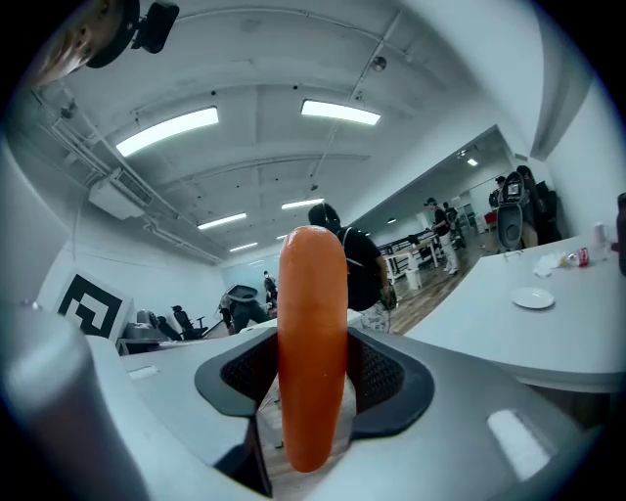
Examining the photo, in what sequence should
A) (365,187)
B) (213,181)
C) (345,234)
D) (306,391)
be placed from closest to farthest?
(306,391)
(345,234)
(213,181)
(365,187)

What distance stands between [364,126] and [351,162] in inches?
46.06

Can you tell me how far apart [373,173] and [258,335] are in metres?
4.144

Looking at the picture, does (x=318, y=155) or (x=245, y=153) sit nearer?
(x=245, y=153)

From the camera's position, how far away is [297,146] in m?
2.451

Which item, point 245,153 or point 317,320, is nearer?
point 317,320

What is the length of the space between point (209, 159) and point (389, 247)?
4.512 meters

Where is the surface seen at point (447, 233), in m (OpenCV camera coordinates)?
(2.591, -0.395, 2.297)

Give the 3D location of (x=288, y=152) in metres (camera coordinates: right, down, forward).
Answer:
(-0.500, -1.968, 2.528)

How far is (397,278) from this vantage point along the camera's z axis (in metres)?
3.600

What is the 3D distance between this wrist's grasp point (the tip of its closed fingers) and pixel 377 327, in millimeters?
1019

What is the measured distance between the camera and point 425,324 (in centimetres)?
44.4

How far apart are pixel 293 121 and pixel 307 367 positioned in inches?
112.64

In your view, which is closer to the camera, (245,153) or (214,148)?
(214,148)

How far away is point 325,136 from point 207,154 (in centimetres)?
211.0

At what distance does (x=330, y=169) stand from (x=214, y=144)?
8.764 feet

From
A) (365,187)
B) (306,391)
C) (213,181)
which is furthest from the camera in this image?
(365,187)

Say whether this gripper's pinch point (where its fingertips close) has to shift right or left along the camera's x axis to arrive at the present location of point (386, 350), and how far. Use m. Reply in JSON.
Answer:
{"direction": "right", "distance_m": 0.040}

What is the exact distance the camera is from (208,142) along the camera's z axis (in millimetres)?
1688

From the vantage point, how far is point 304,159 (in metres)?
2.765

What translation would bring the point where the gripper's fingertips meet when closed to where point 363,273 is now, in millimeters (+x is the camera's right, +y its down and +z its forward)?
(333, 78, 841)

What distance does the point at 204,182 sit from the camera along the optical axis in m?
2.515

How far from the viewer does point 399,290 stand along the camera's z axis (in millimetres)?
2831

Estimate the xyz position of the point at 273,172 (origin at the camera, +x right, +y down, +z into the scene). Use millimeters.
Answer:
(-933, -1869, 3115)

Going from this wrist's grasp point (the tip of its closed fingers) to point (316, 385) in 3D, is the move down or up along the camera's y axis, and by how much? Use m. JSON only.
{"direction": "down", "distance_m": 0.024}

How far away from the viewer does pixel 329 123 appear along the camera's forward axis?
6.930ft

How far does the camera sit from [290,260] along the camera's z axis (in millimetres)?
87
